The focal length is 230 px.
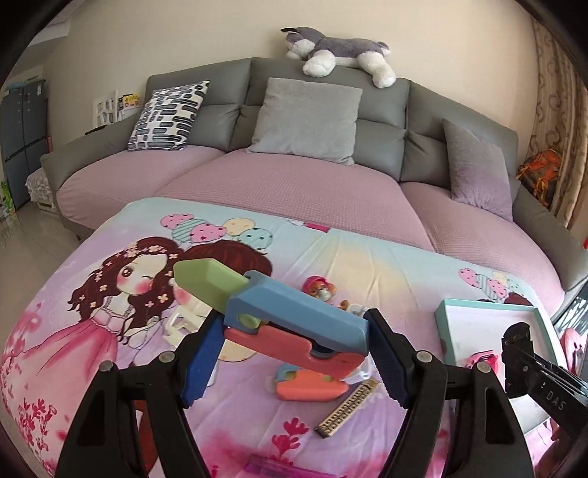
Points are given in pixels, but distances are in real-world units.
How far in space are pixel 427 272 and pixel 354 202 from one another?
0.880ft

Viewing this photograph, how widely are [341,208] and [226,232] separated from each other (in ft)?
0.894

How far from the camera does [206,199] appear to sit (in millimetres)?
498

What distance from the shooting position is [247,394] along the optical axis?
190mm

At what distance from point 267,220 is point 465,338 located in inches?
15.78

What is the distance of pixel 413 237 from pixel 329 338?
1.548 ft

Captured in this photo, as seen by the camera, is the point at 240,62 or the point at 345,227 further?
the point at 240,62

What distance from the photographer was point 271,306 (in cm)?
9.1

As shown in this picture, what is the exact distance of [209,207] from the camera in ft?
1.486

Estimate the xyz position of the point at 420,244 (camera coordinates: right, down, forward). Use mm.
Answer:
(299, -21, 468)

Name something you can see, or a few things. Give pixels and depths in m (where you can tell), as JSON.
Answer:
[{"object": "grey sofa", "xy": [294, 184], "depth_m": 0.584}, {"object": "cartoon blanket", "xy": [79, 349]}, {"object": "toy knife", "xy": [294, 312], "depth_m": 0.092}, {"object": "beige strip", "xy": [349, 408], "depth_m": 0.171}]

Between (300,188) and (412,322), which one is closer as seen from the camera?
(412,322)

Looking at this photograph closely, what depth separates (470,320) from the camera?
0.266 m

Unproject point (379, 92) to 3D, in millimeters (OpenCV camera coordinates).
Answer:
(394, -730, 779)

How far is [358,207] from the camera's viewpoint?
528 mm

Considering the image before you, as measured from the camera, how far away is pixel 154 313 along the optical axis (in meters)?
0.242

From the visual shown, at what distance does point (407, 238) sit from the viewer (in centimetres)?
46.7

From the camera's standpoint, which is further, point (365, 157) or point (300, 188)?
point (365, 157)
